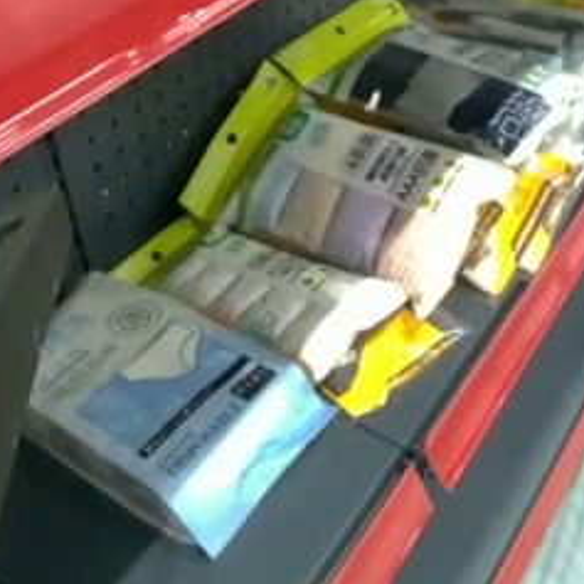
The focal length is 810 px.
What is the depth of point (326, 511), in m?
0.491
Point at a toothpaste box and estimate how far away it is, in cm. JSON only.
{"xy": [181, 412], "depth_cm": 48.3}
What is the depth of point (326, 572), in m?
0.469
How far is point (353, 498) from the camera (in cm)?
49.9
